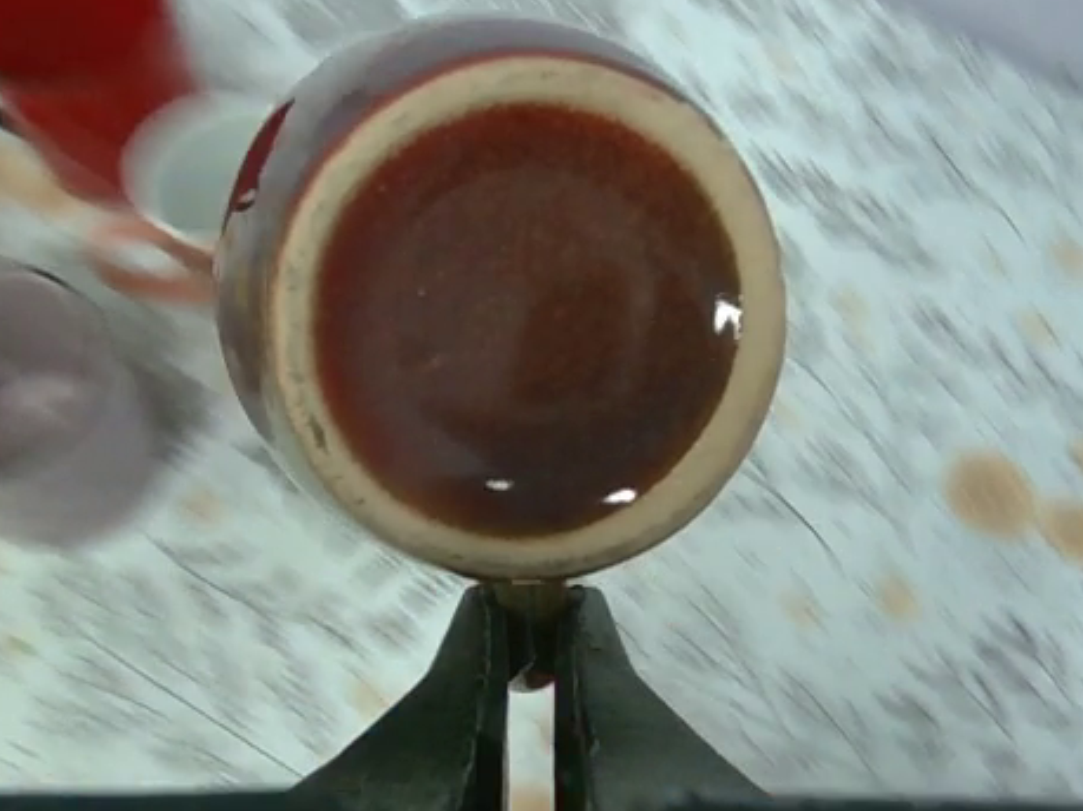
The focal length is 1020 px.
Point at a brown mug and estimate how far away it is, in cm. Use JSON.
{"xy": [506, 300], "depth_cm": 10.1}
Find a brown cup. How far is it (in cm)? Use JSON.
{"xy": [451, 69], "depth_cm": 9.7}
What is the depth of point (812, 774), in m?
0.399
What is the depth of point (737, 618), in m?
0.422
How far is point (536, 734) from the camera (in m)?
0.090
